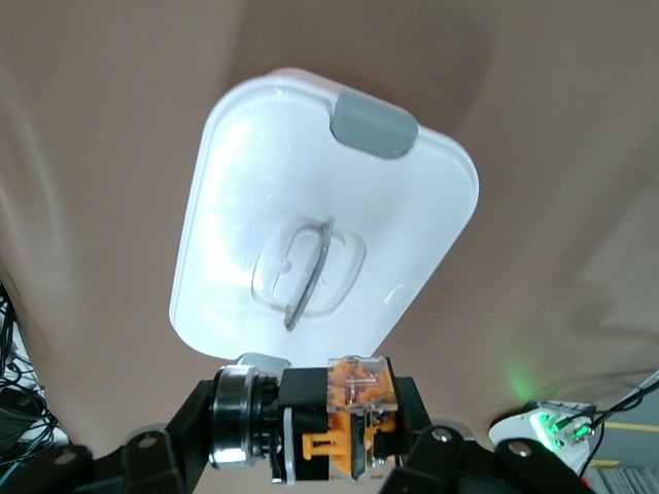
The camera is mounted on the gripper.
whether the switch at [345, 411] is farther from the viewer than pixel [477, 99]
no
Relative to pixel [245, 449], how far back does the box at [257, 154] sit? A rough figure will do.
around 18 cm
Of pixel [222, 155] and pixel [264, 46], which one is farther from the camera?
pixel [264, 46]
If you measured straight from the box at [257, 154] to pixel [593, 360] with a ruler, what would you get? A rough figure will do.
around 77 cm
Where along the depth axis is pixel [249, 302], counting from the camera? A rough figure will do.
around 41 cm
